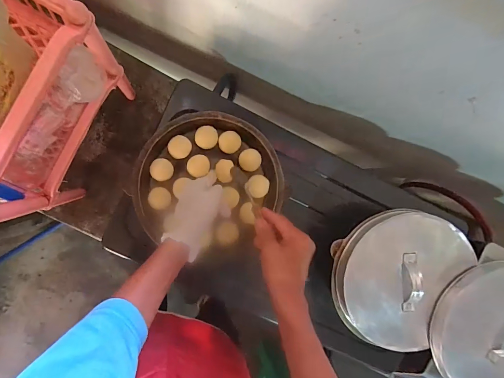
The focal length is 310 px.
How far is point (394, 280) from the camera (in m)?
0.55
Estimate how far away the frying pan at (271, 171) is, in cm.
56.3
